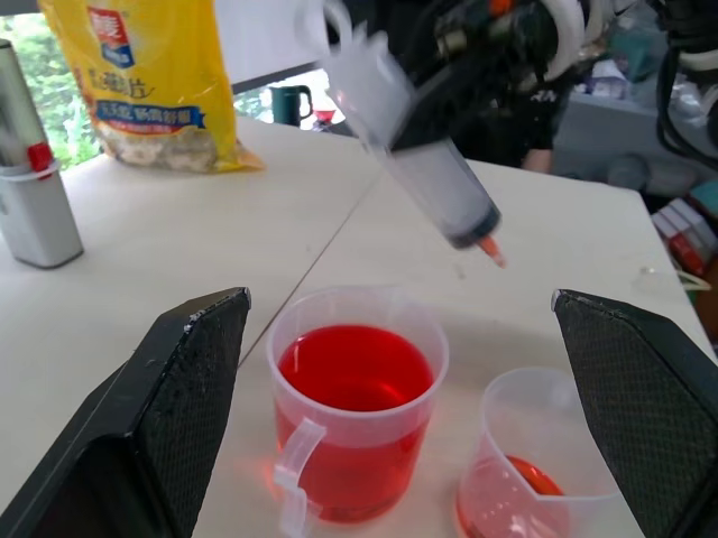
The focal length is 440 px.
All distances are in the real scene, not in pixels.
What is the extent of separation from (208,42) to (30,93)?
21.1 centimetres

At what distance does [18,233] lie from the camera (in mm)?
382

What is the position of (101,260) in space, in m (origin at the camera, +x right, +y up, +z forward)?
(-0.249, 0.011, 0.421)

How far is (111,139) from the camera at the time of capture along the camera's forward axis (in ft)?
1.81

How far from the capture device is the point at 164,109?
1.685 feet

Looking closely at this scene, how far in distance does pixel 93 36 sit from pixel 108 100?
6.8cm

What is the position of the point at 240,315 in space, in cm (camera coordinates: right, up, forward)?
(-2.5, -0.9, 9.3)

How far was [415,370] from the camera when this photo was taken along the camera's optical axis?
0.823 ft

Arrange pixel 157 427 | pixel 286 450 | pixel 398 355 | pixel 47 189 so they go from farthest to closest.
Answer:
pixel 47 189, pixel 398 355, pixel 286 450, pixel 157 427

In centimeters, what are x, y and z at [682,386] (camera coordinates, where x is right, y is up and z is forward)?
(4.6, -1.6, 6.3)

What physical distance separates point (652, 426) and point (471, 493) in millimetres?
187

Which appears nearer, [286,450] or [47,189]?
[286,450]

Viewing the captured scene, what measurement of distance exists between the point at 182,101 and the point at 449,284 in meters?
0.38

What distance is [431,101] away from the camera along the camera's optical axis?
0.634 ft

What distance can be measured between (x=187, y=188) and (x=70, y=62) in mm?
195

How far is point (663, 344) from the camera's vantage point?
6.9 cm

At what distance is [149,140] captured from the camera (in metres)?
0.54

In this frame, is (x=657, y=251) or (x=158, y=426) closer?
(x=158, y=426)

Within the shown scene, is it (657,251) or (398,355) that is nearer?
(398,355)

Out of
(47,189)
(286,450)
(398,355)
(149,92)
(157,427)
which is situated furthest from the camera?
(149,92)

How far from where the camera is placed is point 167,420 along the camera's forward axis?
0.205 ft

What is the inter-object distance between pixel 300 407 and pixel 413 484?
0.384 ft

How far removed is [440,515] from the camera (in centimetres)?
25.6
